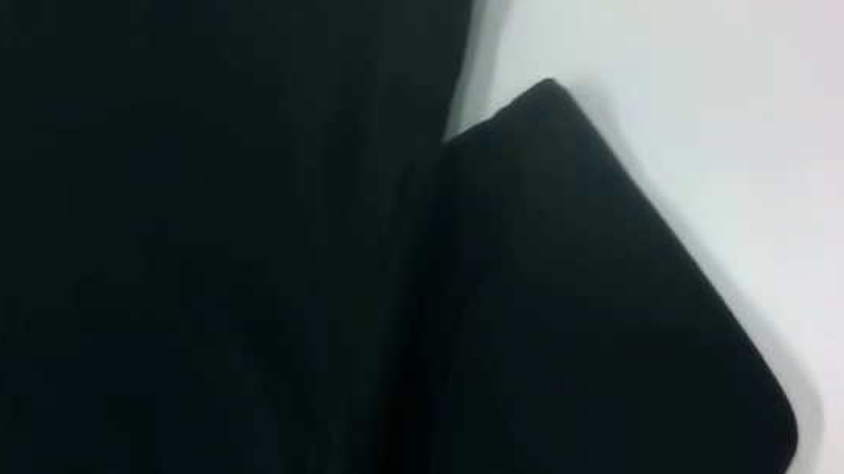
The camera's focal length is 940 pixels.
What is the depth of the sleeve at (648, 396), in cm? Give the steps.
True span ≈ 9.0 cm
Opposite edges: (404, 351), (796, 424)
Span in the image = √((796 − 404)² + (424 − 351)²) = 399 px
Distance = focal length × true span / span in the image = 940 × 9.0 / 399 = 21.2 cm
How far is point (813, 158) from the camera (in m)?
0.22
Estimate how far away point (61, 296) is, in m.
0.28
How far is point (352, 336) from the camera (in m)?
0.24
